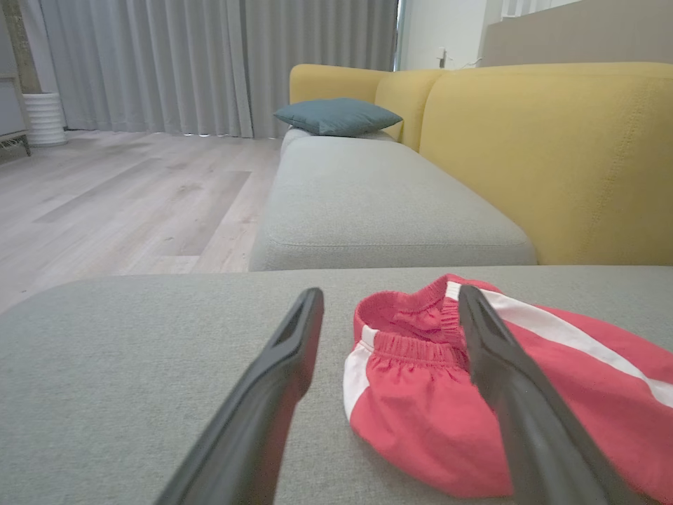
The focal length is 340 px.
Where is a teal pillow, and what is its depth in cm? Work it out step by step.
Pixel: (340, 116)
Endpoints: (275, 117), (399, 117)
Size in the image = 399 − 275 = 124 px
True size ≈ 63.2 cm
Depth = focal length × true size / size in the image = 340 × 63.2 / 124 = 173.3 cm
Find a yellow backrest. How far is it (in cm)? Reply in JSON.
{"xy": [595, 146], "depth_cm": 60.4}
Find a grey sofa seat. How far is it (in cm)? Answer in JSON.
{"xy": [87, 384], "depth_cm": 24.4}
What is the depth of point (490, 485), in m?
0.185
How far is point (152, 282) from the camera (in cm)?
39.1
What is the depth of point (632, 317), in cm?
37.3
